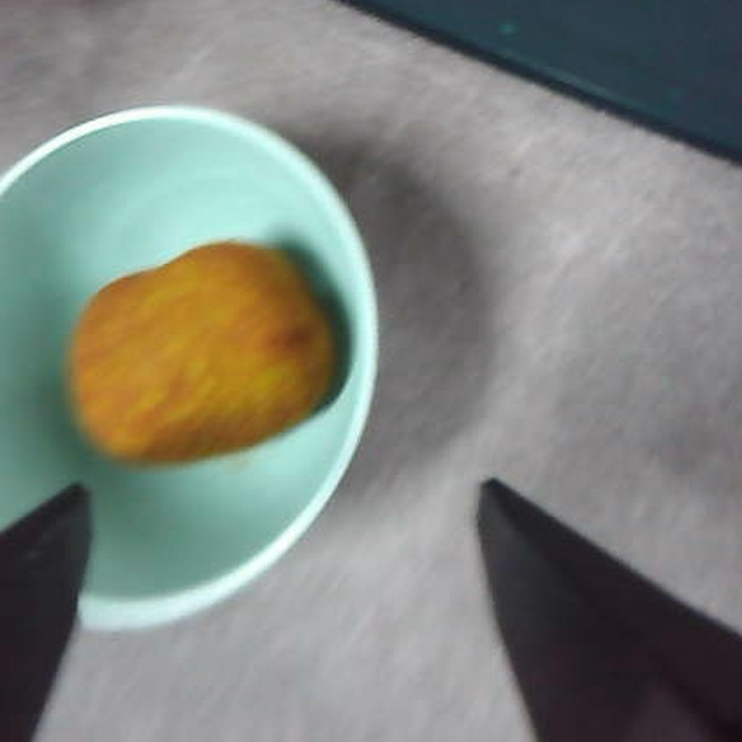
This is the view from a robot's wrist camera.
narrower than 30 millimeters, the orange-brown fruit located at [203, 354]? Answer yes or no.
No
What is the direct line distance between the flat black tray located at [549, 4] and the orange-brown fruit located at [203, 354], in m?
0.140 meters or so.
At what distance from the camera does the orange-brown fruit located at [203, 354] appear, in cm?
It's roughly 19.5 centimeters from the lens.
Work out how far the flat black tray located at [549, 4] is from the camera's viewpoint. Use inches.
About 8.9 inches.
